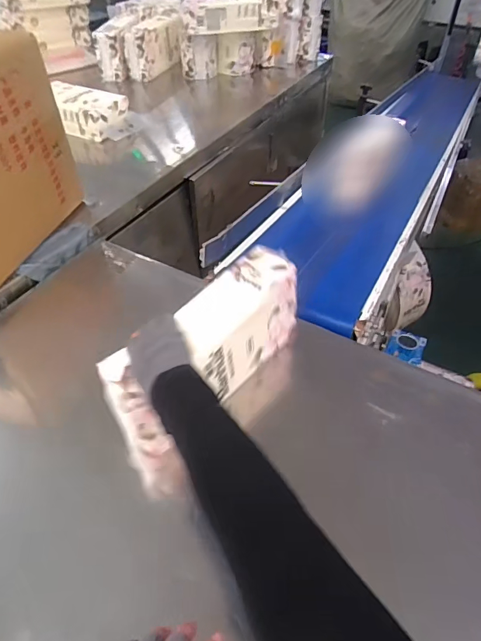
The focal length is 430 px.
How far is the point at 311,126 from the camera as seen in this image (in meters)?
2.011

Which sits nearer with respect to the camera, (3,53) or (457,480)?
(457,480)

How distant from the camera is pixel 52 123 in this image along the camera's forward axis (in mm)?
892

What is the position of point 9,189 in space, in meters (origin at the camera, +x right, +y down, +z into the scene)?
(-0.437, -0.248, 0.814)

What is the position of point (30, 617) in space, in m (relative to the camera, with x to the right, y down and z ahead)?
(-0.252, 0.357, 0.517)

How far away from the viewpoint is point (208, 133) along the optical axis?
1706 mm

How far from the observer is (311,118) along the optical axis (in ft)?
6.532

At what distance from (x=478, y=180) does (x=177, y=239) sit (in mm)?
1601

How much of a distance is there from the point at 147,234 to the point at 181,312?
25.26 inches

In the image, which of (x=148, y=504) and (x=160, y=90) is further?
(x=160, y=90)

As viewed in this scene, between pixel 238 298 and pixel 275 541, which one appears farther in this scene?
pixel 238 298

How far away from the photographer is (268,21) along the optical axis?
1.505 m

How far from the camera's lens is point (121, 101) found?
1285 millimetres

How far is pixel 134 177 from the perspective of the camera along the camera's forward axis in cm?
114.8

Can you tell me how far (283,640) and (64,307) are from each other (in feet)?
2.481

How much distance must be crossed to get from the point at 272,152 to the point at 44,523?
1424 mm

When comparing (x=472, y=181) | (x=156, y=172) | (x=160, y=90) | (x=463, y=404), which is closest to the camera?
(x=463, y=404)

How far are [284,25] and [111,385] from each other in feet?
5.298

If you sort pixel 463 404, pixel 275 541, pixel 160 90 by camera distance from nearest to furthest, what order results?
pixel 275 541 < pixel 463 404 < pixel 160 90

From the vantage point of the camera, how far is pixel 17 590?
536 millimetres

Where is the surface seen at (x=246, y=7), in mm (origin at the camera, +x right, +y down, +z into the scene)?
(19, -1057, 1453)

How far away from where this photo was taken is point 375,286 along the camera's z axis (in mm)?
889

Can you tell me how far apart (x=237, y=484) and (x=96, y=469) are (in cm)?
37.2
